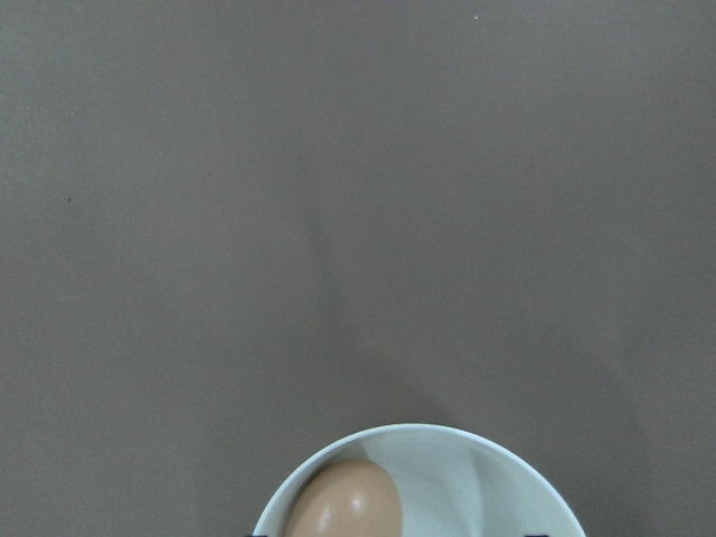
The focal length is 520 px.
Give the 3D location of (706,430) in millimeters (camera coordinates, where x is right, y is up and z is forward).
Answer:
(143, -65, 212)

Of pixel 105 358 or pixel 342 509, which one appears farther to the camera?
pixel 105 358

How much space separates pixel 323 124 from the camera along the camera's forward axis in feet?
0.769

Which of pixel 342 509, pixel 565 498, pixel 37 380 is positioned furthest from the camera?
pixel 37 380

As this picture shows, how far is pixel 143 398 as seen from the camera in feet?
0.761

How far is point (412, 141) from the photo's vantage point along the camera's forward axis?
0.231 m

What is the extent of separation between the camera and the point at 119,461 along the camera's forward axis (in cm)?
23.1

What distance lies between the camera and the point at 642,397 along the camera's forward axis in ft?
0.706

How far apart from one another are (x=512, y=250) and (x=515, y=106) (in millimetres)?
63

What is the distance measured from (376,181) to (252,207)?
0.057 meters

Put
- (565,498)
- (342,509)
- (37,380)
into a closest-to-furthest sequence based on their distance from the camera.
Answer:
(342,509)
(565,498)
(37,380)

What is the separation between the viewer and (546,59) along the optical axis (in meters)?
0.229

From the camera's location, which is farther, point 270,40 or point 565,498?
point 270,40

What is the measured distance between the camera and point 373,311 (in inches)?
8.93

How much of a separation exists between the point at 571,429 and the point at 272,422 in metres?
0.126

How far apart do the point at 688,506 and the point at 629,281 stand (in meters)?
0.094

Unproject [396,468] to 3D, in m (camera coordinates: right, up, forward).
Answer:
(0.016, -0.082, 0.217)

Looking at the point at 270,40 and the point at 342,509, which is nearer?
the point at 342,509

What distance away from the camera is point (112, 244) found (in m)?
0.238

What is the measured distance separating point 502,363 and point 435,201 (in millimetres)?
75

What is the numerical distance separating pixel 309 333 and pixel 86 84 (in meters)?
0.158

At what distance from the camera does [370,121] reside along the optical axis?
0.764ft

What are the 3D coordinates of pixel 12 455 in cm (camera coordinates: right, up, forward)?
(-15.7, -8.4, 23.4)
